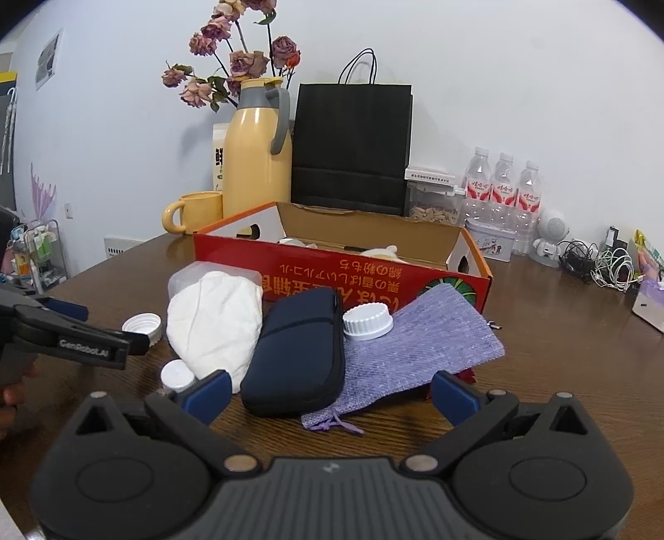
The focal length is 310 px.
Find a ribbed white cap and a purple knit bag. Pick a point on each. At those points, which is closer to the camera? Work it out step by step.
Ribbed white cap: at (367, 322), depth ≈ 23.5 cm
Purple knit bag: at (419, 344), depth ≈ 19.9 cm
Compare the depths: 19.9 < 23.5
Closer to the camera: purple knit bag
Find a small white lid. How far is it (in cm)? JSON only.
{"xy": [178, 374], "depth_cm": 20.6}
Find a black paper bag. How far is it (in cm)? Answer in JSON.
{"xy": [353, 145], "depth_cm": 58.3}
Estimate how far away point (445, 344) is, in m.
0.19
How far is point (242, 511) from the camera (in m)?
0.04
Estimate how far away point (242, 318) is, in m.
0.25
